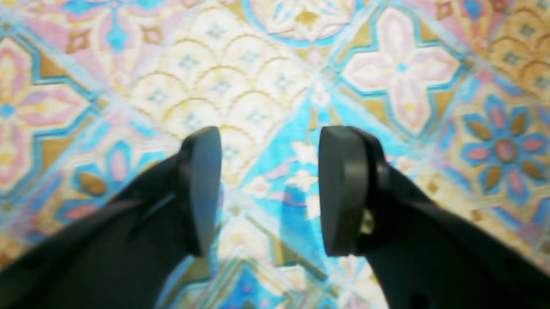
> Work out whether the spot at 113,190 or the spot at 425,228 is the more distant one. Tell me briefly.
Farther: the spot at 113,190
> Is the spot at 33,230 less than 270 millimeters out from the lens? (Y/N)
Y
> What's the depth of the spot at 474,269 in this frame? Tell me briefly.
Roughly 55 millimeters.
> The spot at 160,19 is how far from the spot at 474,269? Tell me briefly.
212 millimeters or so.
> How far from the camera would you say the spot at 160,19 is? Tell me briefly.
Somewhere near 200 millimeters.
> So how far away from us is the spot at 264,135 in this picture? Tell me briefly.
188 millimeters, roughly.
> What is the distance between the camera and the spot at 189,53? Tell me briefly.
Approximately 196 millimeters.
